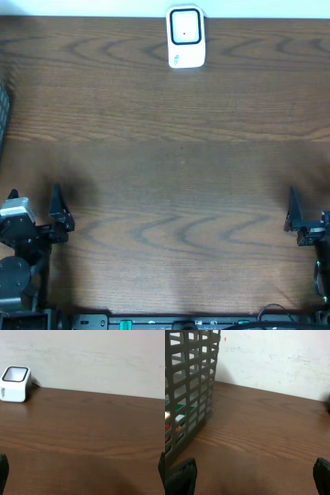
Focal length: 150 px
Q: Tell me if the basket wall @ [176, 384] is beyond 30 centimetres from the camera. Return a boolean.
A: False
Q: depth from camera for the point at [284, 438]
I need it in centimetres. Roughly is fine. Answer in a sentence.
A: The z-distance from the camera to the point at [284, 438] is 37 centimetres.
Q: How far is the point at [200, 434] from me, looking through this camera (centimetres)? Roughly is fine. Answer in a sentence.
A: In this image, the depth of the point at [200, 434] is roughly 35 centimetres.
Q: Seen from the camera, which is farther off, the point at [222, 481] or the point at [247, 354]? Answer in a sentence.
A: In this photo, of the point at [222, 481] and the point at [247, 354], the more distant one is the point at [247, 354].
